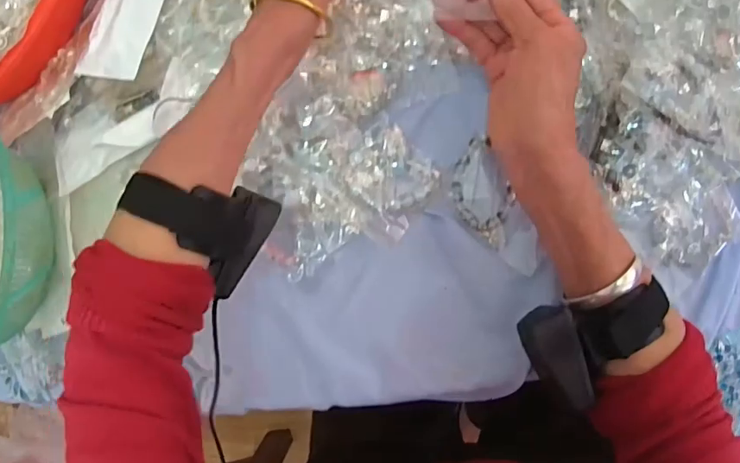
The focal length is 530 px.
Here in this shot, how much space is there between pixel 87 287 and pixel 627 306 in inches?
11.66

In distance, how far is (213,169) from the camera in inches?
10.60

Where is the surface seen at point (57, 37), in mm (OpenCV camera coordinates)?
(-301, -185, 423)

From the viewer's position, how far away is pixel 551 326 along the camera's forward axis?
29.7 centimetres

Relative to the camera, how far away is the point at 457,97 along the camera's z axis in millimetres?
373

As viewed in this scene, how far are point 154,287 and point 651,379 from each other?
284 mm

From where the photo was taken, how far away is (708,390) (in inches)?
10.59

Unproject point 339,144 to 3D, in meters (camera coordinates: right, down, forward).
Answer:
(-0.021, -0.062, 0.371)

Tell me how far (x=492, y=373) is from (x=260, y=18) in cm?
27.3

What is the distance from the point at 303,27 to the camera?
0.921 ft

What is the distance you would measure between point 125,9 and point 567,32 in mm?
344

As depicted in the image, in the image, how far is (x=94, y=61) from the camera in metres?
0.384

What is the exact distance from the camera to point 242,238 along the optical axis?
0.311 m

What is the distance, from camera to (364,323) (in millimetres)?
373

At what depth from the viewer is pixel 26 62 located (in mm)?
384

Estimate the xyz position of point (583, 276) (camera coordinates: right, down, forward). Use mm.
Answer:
(128, 28, 299)
